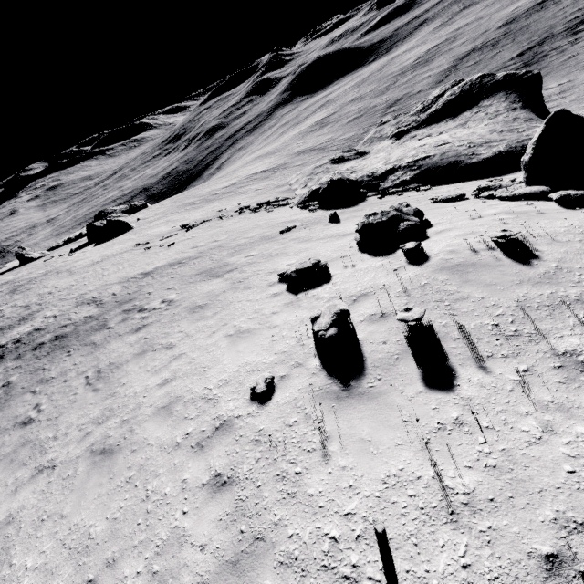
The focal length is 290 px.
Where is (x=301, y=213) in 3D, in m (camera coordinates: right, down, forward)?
(0.71, -5.74, 21.50)

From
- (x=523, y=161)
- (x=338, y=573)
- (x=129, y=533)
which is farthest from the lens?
(x=523, y=161)

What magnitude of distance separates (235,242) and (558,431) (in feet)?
56.1

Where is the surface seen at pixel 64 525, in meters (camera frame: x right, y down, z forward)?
(-4.28, 4.38, 5.48)

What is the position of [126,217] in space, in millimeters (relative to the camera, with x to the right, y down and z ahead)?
(-34811, -15631, 61375)

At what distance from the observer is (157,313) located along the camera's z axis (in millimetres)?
12727

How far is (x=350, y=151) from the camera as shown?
37.1 meters

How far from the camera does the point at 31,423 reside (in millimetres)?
9523

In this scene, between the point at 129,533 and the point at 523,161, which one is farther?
the point at 523,161

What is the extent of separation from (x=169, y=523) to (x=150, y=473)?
1.28 meters

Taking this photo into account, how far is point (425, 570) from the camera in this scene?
103 inches

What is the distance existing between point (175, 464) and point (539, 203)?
12.3 metres

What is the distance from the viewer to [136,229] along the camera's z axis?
39344mm

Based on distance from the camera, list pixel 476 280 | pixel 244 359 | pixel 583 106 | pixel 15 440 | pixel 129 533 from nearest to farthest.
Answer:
pixel 129 533
pixel 476 280
pixel 244 359
pixel 15 440
pixel 583 106

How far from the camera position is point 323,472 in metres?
3.82

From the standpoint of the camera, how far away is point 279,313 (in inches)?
330

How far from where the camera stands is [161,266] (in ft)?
62.1

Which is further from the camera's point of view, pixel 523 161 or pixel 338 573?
pixel 523 161

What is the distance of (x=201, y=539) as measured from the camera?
3.93m

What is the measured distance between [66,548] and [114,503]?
3.09ft

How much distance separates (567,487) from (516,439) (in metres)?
0.59

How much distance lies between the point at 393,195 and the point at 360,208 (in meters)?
3.65

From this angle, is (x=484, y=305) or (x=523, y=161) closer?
(x=484, y=305)
